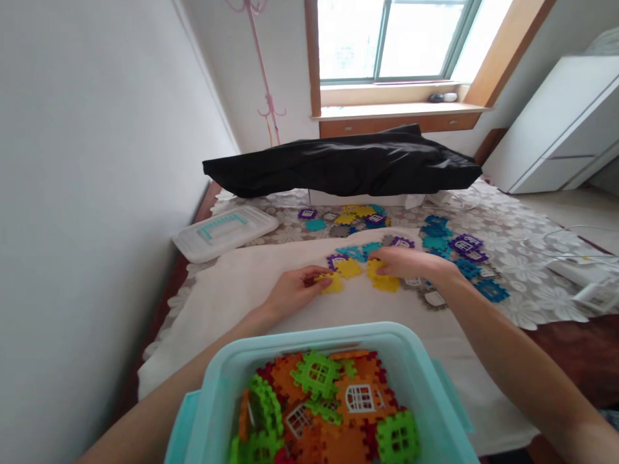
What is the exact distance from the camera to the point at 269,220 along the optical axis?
0.593m

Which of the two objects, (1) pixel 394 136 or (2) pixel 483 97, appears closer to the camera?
(1) pixel 394 136

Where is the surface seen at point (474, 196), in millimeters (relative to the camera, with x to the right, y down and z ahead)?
(555, -160, 666)

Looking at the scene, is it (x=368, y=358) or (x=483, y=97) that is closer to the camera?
(x=368, y=358)

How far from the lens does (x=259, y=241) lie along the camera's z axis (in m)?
0.551

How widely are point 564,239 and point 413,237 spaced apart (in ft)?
1.336

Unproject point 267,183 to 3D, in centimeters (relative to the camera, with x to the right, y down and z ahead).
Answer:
(-11.3, -17.6, 57.7)

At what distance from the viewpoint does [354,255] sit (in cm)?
49.1

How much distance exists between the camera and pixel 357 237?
1.729 ft

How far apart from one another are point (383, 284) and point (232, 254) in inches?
13.71

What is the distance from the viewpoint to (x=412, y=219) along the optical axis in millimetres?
589

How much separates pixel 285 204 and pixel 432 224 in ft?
1.465

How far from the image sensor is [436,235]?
1.743 ft

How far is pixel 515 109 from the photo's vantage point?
1.618 metres

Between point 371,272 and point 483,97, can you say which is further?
point 483,97

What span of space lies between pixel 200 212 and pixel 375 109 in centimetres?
188.2

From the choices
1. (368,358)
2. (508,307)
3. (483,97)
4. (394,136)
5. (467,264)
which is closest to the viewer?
(368,358)

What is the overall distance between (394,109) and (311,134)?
30.98 inches

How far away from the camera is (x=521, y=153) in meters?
1.722

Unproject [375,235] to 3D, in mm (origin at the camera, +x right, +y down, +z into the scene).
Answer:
(168, 11, 526)

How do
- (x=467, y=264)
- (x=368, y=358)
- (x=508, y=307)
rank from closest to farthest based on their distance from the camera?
(x=368, y=358), (x=508, y=307), (x=467, y=264)

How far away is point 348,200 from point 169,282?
0.533m

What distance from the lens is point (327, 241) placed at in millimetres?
522
